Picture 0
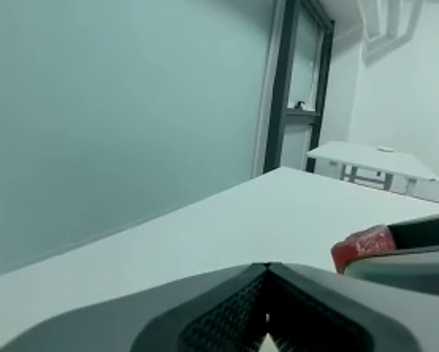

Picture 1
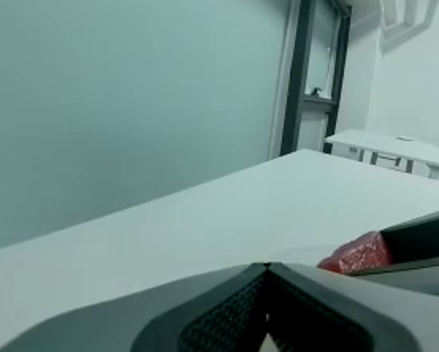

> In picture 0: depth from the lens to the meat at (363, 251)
10 centimetres
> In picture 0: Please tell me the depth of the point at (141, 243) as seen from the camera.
33 centimetres
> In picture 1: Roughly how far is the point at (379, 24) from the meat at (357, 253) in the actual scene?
218 centimetres
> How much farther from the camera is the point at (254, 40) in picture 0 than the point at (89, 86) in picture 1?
50 centimetres
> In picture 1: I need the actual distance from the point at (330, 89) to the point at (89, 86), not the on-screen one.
187 centimetres
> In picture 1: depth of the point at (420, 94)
206 centimetres
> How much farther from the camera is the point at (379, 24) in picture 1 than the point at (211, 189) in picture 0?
36 centimetres
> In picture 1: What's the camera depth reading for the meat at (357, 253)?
11 centimetres
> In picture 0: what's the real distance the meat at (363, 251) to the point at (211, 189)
97 centimetres
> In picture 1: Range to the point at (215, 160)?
94 centimetres
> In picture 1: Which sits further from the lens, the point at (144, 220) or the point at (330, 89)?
the point at (330, 89)
